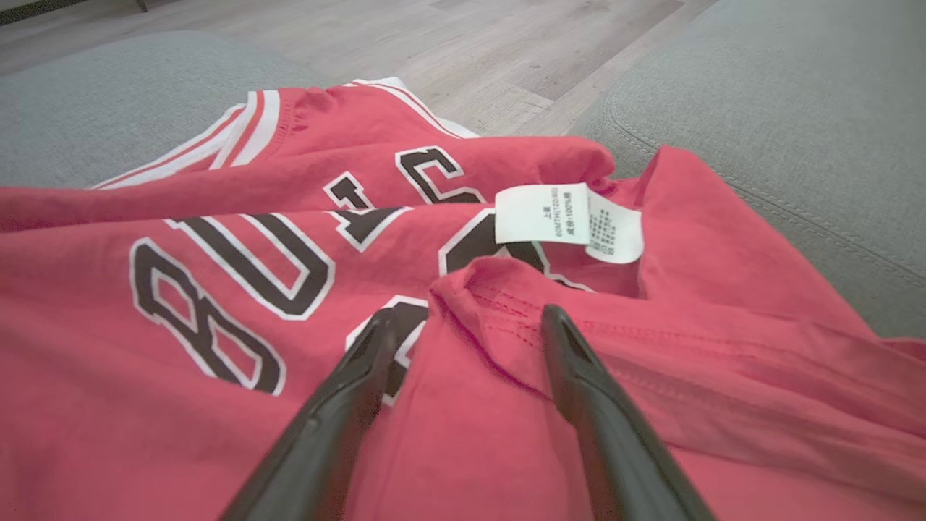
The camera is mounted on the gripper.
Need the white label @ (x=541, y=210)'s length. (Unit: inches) Approximately 1.4 inches
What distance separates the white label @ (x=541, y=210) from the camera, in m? Approximately 0.134 metres
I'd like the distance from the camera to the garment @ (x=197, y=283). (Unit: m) Approximately 0.109 metres
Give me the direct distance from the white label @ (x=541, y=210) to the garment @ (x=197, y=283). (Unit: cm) Approximately 11.7 centimetres
